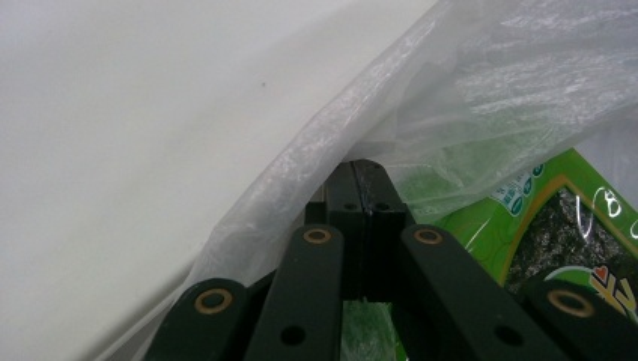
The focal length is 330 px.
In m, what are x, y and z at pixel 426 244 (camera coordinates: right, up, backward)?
(0.022, -0.013, -0.067)

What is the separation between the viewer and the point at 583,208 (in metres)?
0.116

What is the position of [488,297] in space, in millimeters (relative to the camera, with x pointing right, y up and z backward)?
(27, -19, -52)

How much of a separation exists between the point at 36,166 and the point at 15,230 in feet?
0.061

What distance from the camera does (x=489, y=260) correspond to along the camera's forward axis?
0.323 ft

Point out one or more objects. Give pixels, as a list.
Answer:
- film (301, 161)

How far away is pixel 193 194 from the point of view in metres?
0.102

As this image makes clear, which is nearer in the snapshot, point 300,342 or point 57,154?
point 300,342

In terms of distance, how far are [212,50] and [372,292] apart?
0.324 ft

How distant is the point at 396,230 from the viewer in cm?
7.6

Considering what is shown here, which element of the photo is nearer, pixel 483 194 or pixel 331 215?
pixel 331 215

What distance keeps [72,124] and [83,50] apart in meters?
0.026

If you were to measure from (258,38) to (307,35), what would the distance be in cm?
2.0

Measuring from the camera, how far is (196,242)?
9.7 centimetres

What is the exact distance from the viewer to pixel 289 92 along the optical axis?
0.399ft

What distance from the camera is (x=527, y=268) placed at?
104 mm

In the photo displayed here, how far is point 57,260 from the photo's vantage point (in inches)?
3.48

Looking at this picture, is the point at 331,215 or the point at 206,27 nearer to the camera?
the point at 331,215
